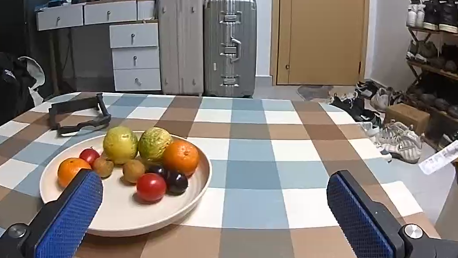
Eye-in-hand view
Toward the round cream plate @ (121,214), the orange @ (181,156) must move in the image in this vertical direction: down.
Answer: to be horizontally centred in the photo, the round cream plate @ (121,214) moves right.
